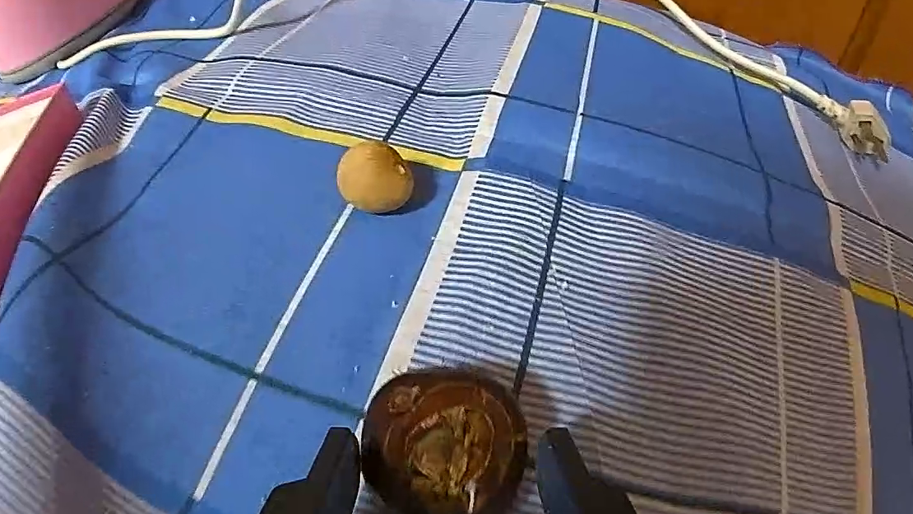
For the small yellow fruit located at (373, 177) to get to the blue plaid cloth located at (812, 348), it must be dragged across the image to the right.
Vertical direction of the blue plaid cloth located at (812, 348) from the small yellow fruit located at (373, 177) in the frame: down
